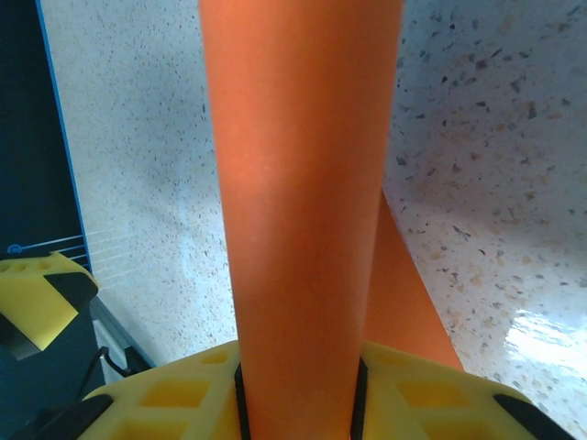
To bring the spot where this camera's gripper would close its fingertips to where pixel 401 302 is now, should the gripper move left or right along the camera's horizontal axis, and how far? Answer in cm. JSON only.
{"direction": "right", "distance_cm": 4.0}

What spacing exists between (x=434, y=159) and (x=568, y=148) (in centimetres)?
3.9

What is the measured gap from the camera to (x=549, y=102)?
10.0 cm

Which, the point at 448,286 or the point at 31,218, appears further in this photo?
the point at 31,218

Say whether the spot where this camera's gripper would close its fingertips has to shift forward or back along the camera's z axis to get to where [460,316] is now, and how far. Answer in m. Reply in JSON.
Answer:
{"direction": "forward", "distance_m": 0.040}

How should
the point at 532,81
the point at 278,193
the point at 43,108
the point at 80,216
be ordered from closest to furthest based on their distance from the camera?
the point at 278,193, the point at 532,81, the point at 43,108, the point at 80,216

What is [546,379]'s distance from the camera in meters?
0.116

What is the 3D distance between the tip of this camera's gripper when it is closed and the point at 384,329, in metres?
0.062

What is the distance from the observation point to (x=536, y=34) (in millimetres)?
99

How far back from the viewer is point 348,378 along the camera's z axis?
0.218 feet

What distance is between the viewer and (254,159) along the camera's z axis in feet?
0.148

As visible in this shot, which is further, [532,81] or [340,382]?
[532,81]

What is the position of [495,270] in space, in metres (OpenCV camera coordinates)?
(0.068, 0.016, 0.120)

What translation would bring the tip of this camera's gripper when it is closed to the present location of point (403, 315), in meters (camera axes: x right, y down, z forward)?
(0.041, 0.002, 0.048)

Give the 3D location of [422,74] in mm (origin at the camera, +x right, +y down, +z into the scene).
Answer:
(44, -52, 124)

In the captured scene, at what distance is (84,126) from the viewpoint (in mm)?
440

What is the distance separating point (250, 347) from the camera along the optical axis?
0.062 meters

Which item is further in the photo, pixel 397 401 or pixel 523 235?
pixel 523 235

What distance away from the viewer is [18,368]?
23.95 inches

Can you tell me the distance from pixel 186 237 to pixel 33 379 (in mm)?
568

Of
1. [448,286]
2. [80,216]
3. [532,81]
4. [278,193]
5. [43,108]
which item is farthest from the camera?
[80,216]

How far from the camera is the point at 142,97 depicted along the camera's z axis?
29.7cm

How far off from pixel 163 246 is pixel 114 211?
0.444 feet

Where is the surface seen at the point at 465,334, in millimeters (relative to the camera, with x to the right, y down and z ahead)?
(64, 41, 133)

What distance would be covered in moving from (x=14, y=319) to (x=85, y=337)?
0.558m

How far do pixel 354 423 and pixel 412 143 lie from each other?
0.096 m

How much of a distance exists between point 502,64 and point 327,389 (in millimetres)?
105
